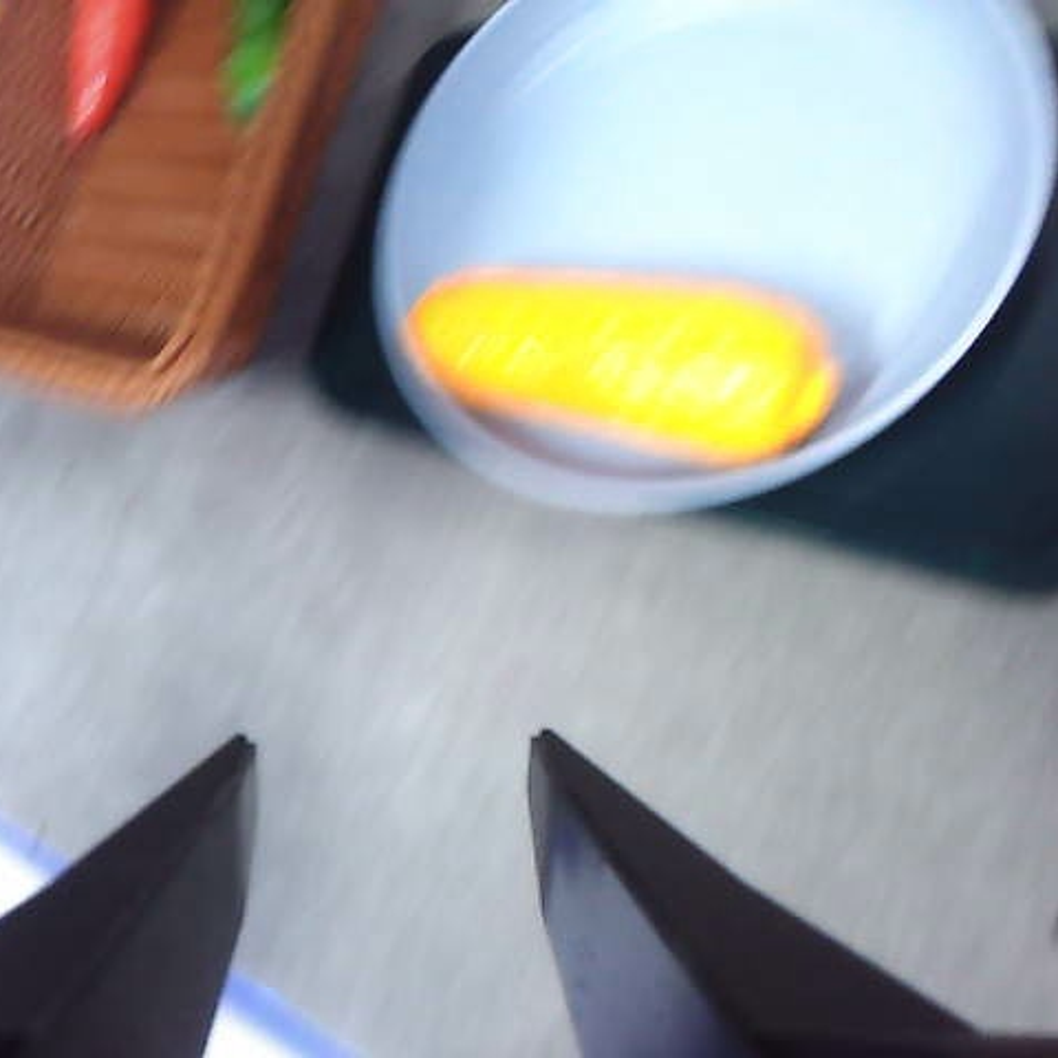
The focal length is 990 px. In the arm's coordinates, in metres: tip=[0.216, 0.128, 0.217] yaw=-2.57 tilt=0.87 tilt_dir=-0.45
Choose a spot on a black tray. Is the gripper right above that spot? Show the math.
Black tray: pixel (968, 490)
Going straight down, the gripper lands at: (747, 832)
Gap right in the image: about 0.068 m
Gap up in the image: about 0.088 m
Image right, in the arm's axes = (cos(yaw), sin(yaw)) = (cos(-2.57), sin(-2.57)) = (-0.841, -0.541)
Image up, in the arm's axes = (-sin(yaw), cos(yaw)) = (0.541, -0.841)
Move = gap right * image right + gap up * image up = 0.068 * (-0.841, -0.541) + 0.088 * (0.541, -0.841) = (-0.010, -0.111) m
Target = tip + move = (0.216, 0.128) + (-0.010, -0.111) = (0.206, 0.017) m
Distance to move = sqrt((-0.010)^2 + (-0.111)^2) = 0.111 m
Lined up (within 0.02 m)? 0.111 >= 0.02, so no
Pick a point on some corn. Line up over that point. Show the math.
Corn: pixel (708, 373)
Going straight down, the gripper lands at: (747, 832)
Gap right in the image: about 0.014 m, after correcting for the viewing angle (in raw pixels, the point is left of the landing spot)
Gap up in the image: about 0.117 m
Image right, in the arm's axes = (cos(yaw), sin(yaw)) = (cos(-2.57), sin(-2.57)) = (-0.841, -0.541)
Image up, in the arm's axes = (-sin(yaw), cos(yaw)) = (0.541, -0.841)
Move = gap right * image right + gap up * image up = 0.014 * (-0.841, -0.541) + 0.117 * (0.541, -0.841) = (0.052, -0.106) m
Target = tip + move = (0.216, 0.128) + (0.052, -0.106) = (0.268, 0.022) m
Distance to move = sqrt(0.052^2 + (-0.106)^2) = 0.118 m
Lined up before the move (within 0.02 m)? 0.118 >= 0.02, so no
